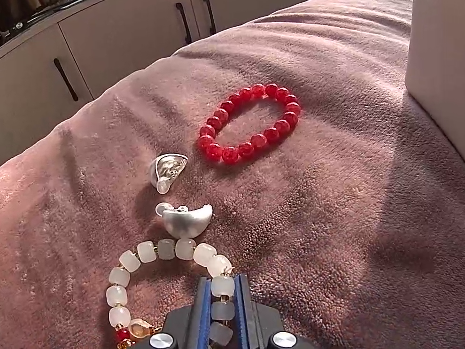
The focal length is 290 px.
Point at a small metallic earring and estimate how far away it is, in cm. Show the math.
Location: (165, 168)
Edges: (153, 186), (176, 153)
Apparent span = sqrt((176 - 153)^2 + (186 - 153)^2) = 40 px
Physical span: about 2.4 cm
Distance = focal length * physical span / apparent span = 290 * 2.4 / 40 = 17.4 cm
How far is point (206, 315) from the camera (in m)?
0.09
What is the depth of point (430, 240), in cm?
11.0
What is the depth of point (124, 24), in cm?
58.9
